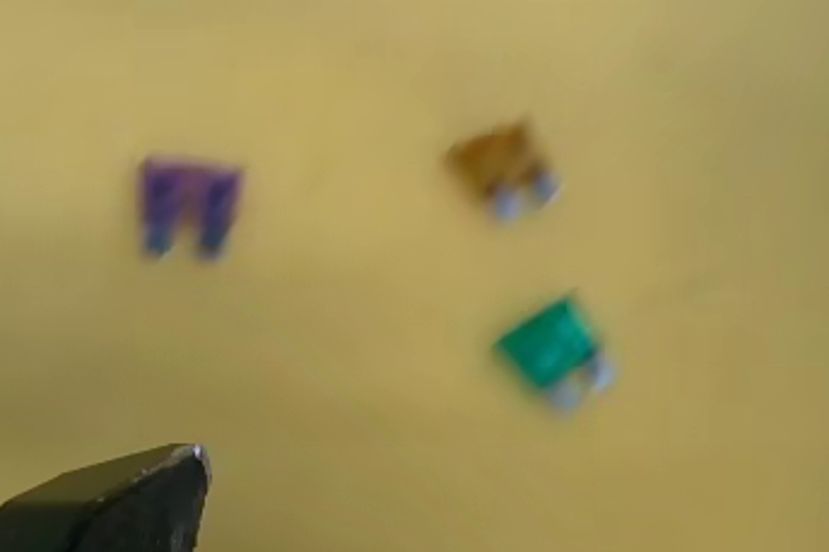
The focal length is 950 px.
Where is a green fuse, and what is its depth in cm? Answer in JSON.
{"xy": [557, 350], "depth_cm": 17.7}
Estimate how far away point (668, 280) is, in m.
0.187
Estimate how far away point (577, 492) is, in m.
0.165
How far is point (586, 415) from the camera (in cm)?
17.2
